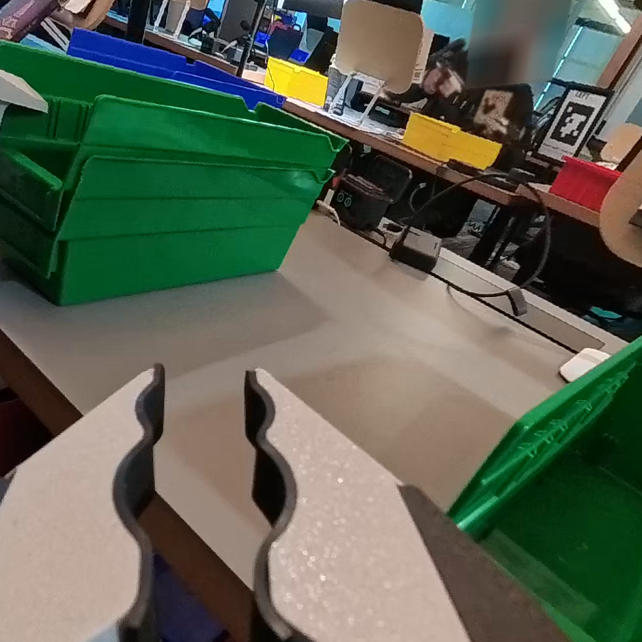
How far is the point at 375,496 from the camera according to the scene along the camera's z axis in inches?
3.58

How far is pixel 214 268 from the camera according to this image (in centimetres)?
47.8

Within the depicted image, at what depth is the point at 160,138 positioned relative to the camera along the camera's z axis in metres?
0.35

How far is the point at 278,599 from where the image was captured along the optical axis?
0.223 feet

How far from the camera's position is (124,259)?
0.38 m

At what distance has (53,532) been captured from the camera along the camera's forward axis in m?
0.07

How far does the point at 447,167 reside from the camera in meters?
2.04

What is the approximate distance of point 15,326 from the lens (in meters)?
0.31
